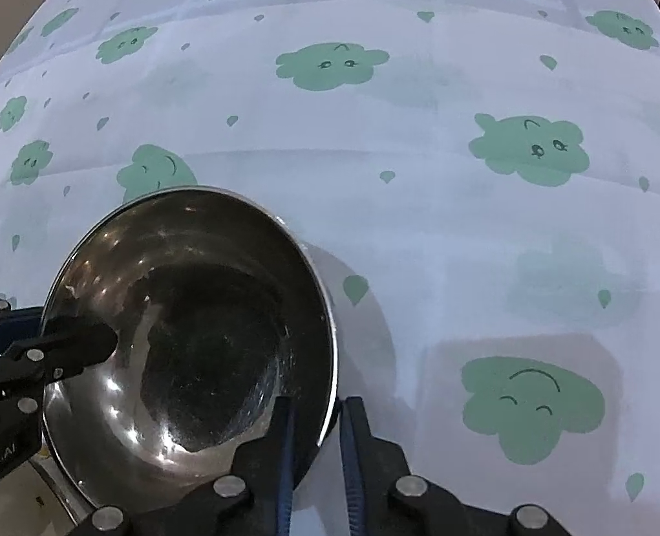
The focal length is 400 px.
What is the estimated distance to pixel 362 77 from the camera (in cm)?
21.3

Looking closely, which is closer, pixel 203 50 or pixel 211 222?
pixel 211 222

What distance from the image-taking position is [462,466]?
14.5cm

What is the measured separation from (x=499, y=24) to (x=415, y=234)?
6.69 inches

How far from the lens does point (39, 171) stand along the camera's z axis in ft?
0.819

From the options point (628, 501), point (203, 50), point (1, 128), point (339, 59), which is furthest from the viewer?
point (1, 128)

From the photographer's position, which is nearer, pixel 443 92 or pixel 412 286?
pixel 412 286

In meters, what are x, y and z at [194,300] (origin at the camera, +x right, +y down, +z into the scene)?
(-0.057, 0.013, 0.159)

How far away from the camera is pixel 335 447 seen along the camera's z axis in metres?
0.158

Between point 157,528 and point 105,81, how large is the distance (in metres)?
0.330

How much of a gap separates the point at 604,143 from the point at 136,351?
260 millimetres

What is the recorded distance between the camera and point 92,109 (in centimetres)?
25.7

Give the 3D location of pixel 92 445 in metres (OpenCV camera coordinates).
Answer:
(-0.098, 0.071, 0.130)

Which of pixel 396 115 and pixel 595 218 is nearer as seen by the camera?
pixel 595 218

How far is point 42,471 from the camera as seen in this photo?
0.361 feet

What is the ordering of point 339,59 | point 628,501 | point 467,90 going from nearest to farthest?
point 628,501, point 467,90, point 339,59

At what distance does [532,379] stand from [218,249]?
142mm

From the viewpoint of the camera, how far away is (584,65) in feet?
0.629

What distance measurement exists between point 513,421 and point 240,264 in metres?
0.130

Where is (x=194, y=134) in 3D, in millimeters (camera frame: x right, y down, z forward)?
(-81, -82, 222)

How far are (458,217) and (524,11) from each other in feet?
0.597

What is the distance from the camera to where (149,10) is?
29.2cm

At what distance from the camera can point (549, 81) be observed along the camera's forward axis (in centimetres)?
19.2
